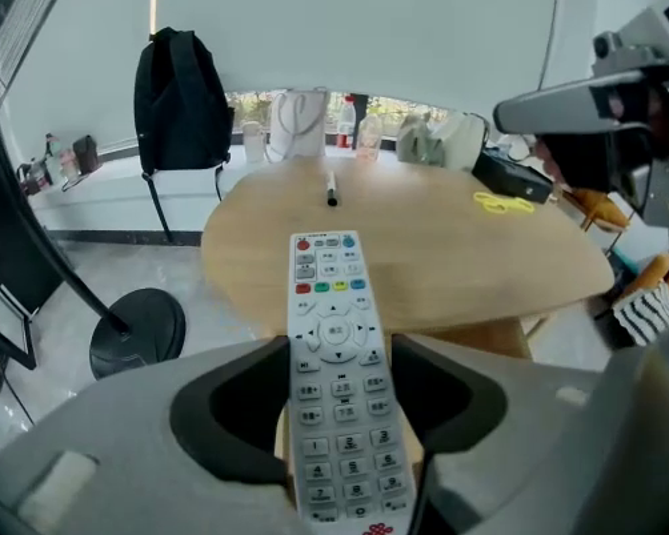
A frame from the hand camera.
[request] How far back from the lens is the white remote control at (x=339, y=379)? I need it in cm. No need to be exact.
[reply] It's about 9 cm away.
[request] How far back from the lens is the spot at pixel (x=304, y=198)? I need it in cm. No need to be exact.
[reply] It's about 35 cm away.
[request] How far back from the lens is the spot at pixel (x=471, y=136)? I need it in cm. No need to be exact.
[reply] It's about 50 cm away.
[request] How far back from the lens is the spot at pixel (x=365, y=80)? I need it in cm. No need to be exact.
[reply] It's about 55 cm away.
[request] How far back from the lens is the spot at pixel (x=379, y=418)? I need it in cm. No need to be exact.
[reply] It's about 8 cm away.
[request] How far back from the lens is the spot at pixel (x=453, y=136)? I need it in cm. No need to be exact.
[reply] It's about 55 cm away.
